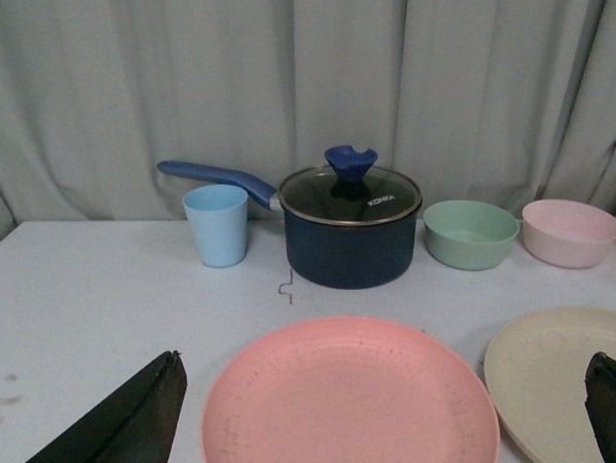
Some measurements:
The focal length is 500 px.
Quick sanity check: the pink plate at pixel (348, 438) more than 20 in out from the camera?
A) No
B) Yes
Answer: A
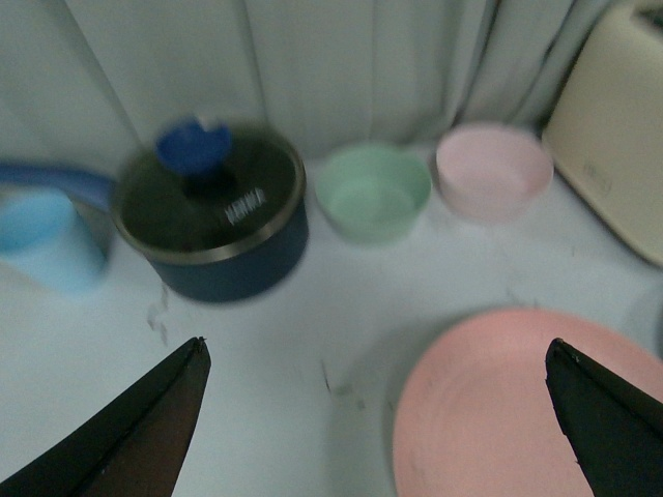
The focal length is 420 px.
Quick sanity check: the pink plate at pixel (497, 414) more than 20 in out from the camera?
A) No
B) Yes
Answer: A
